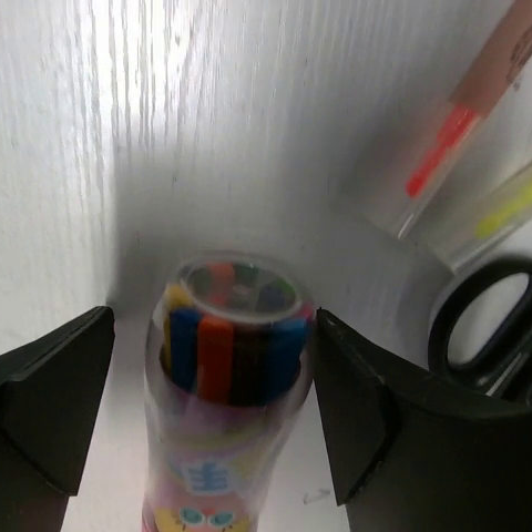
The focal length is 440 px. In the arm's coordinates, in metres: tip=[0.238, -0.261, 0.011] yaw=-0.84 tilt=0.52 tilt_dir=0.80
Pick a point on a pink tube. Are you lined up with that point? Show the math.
Pink tube: at (231, 371)
Going straight down, the gripper lands at: (208, 319)
Gap right in the picture ≈ 0.010 m
Gap up in the picture ≈ 0.006 m (measured in the arm's xy plane; from this camera angle, the point appears below the landing spot)
Picture right, in the arm's axes = (cos(yaw), sin(yaw)) = (cos(-0.84), sin(-0.84)) = (0.667, -0.745)
Picture up, in the arm's axes = (-sin(yaw), cos(yaw)) = (0.745, 0.667)
Move = gap right × picture right + gap up × picture up = 0.010 × (0.667, -0.745) + 0.006 × (0.745, 0.667) = (0.011, -0.003) m
New position = tip + move = (0.238, -0.261) + (0.011, -0.003) = (0.249, -0.264) m
Distance to move = √(0.011² + (-0.003)²) = 0.011 m
Lined up (within 0.02 m)? 0.011 < 0.02, so yes
